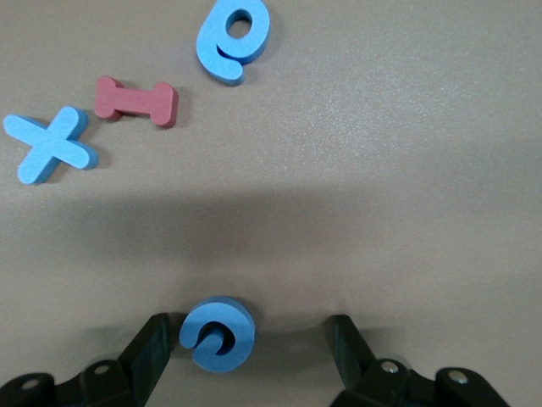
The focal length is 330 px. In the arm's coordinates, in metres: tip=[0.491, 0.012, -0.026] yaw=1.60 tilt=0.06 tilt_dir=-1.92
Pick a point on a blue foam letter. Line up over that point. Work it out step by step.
Blue foam letter: at (223, 54)
Going straight down, the gripper lands at: (251, 324)
Gap right in the picture ~ -0.006 m
Gap up in the picture ~ 0.123 m
Picture right, in the arm's axes = (cos(yaw), sin(yaw)) = (cos(1.60), sin(1.60)) = (-0.029, 1.000)
Picture up, in the arm's axes = (-sin(yaw), cos(yaw)) = (-1.000, -0.029)
Move = gap right * picture right + gap up * picture up = -0.006 * (-0.029, 1.000) + 0.123 * (-1.000, -0.029) = (-0.123, -0.010) m
New position = tip + move = (0.491, 0.012) + (-0.123, -0.010) = (0.368, 0.002) m
Distance to move = sqrt((-0.123)**2 + (-0.010)**2) = 0.123 m
Lined up to begin with (within 0.02 m)? 0.123 >= 0.02, so no
